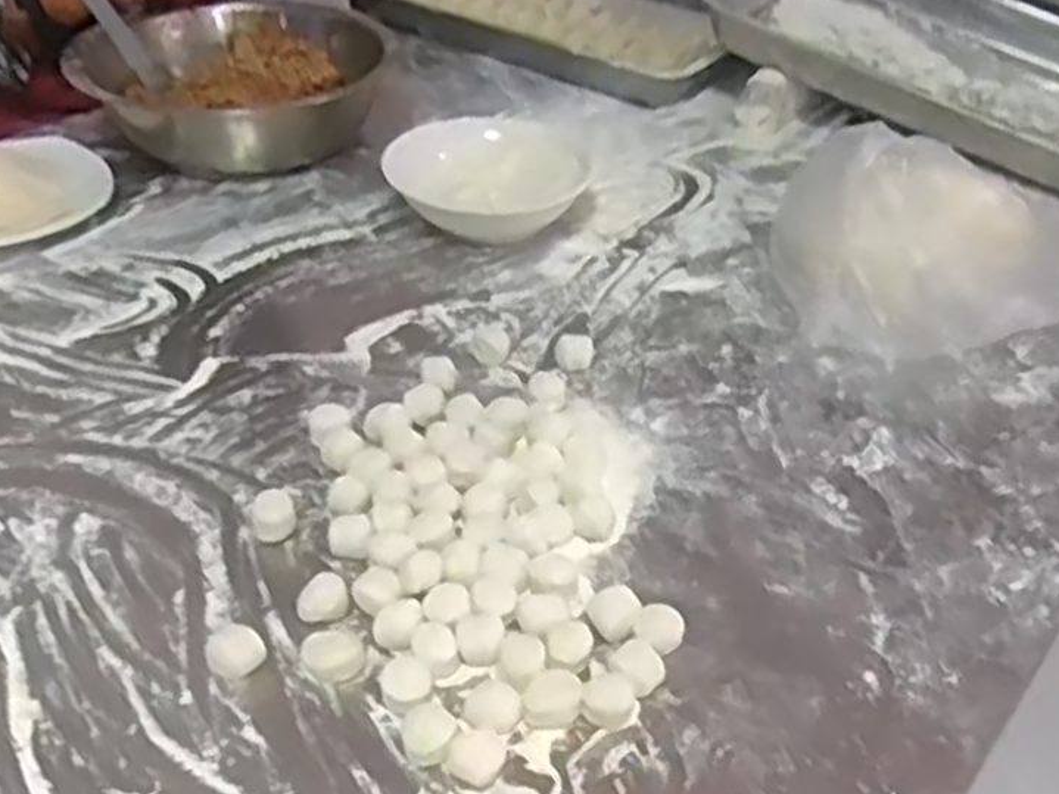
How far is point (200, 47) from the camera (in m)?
0.864
